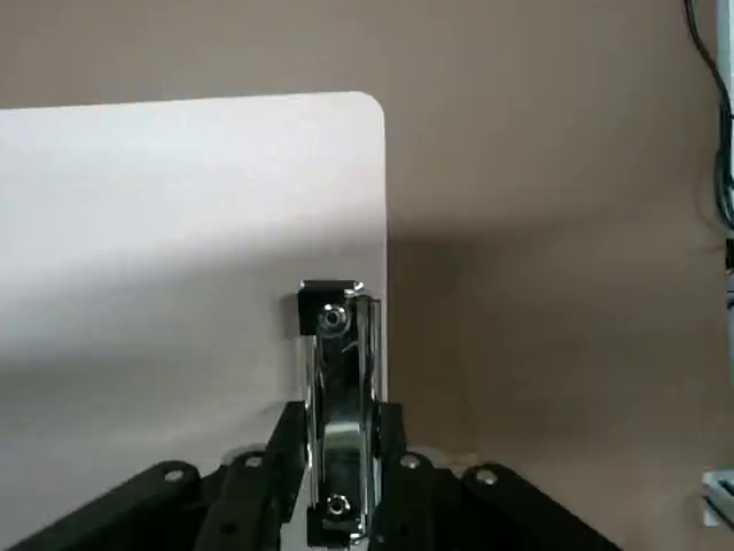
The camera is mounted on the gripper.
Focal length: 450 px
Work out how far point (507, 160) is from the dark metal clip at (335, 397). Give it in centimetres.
approximately 39.3 cm
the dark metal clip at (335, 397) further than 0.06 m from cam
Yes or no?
yes
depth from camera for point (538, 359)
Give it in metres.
approximately 0.511 m
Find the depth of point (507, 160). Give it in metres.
approximately 0.468 m
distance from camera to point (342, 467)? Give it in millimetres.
approximately 150 mm
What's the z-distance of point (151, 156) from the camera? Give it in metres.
approximately 0.203 m
